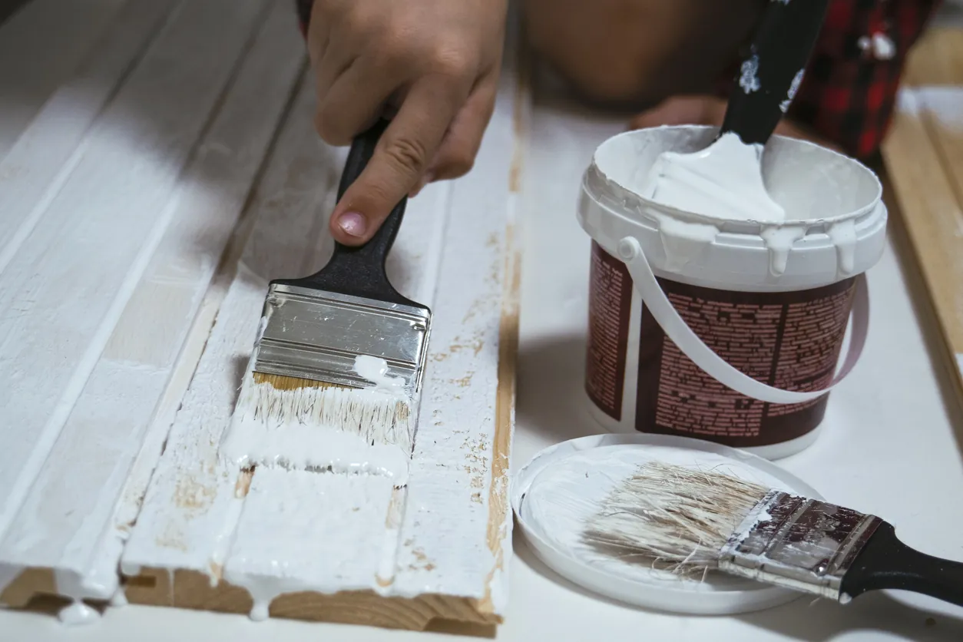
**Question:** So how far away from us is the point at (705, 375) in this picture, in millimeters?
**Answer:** 597mm.

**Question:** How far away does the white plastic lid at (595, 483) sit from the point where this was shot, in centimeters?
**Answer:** 58.7cm.

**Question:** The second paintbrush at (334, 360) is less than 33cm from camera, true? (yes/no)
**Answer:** No.

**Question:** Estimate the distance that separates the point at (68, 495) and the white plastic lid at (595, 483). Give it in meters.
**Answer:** 0.205m.

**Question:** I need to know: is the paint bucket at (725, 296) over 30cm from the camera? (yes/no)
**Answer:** Yes.

